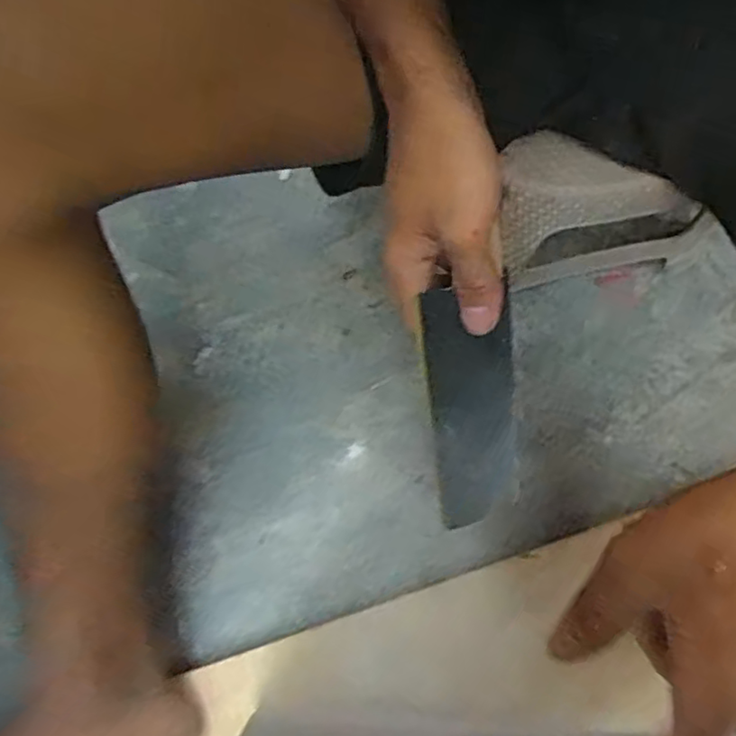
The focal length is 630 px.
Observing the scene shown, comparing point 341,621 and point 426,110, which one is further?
point 341,621

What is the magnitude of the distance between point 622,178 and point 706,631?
0.337 meters

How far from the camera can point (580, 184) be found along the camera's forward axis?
46.2 centimetres

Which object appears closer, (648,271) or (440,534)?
(440,534)

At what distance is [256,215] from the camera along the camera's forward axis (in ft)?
2.146

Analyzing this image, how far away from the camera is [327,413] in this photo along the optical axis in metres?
0.590

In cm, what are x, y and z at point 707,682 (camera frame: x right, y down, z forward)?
(12.2, 11.3, 22.8)

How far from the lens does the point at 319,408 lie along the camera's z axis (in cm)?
59.1

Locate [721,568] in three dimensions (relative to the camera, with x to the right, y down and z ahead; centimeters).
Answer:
(12.7, 7.2, 22.7)

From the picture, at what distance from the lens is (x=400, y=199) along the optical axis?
0.323m

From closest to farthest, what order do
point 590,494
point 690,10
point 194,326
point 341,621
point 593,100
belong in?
1. point 690,10
2. point 593,100
3. point 341,621
4. point 590,494
5. point 194,326

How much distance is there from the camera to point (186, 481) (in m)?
0.566

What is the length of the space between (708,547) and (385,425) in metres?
0.367

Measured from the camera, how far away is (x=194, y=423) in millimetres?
586

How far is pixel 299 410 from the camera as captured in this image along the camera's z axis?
59.2 centimetres

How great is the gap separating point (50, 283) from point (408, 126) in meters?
0.269

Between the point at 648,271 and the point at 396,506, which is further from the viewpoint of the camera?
the point at 648,271

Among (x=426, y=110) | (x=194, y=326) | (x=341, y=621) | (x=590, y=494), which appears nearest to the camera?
(x=426, y=110)

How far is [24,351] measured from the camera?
0.506 m

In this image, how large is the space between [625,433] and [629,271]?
0.536 ft

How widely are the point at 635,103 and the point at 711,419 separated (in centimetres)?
31.4

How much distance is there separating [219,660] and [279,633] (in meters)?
0.052

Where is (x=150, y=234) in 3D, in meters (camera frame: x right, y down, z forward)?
(-0.214, -0.131, 0.623)
